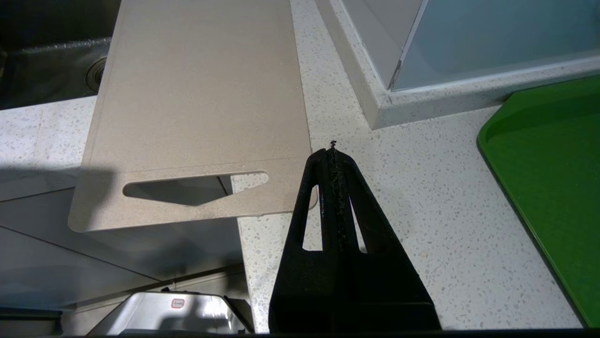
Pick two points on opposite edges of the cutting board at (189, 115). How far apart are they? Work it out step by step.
Real span ≈ 24.9 cm
Opposite edges: (93, 115), (305, 115)
Span in the image = 305 - 93 = 212 px
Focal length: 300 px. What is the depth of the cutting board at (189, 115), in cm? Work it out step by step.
Distance from the camera = focal length * real span / span in the image = 300 * 24.9 / 212 = 35.2 cm
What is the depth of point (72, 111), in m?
0.36
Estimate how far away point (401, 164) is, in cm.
33.8
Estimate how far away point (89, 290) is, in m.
0.87
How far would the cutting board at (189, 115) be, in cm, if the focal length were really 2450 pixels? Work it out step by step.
Distance from the camera = focal length * real span / span in the image = 2450 * 24.9 / 212 = 287.8 cm
